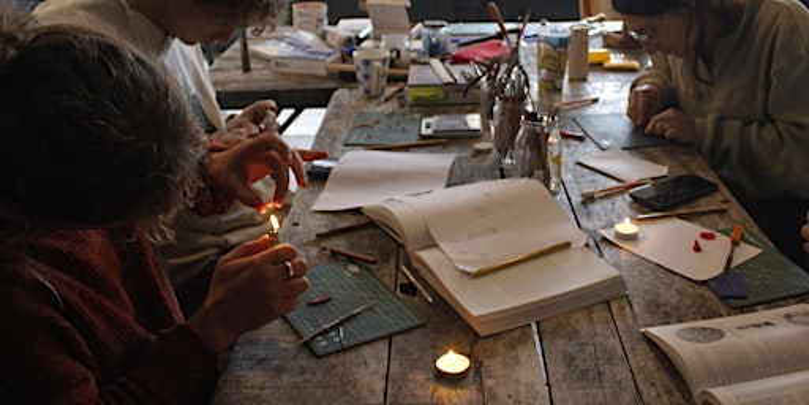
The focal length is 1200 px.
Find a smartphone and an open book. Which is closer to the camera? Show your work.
Smartphone: pixel (672, 192), depth: about 188.4 cm
Open book: pixel (495, 242), depth: about 167.9 cm
Comparison: 167.9 < 188.4
Answer: open book
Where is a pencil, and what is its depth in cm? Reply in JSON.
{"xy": [522, 258], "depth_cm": 163.7}
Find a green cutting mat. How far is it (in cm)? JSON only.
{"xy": [346, 301], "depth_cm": 159.7}
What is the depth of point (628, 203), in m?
1.870
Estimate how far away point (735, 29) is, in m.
2.119
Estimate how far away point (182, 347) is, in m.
1.460
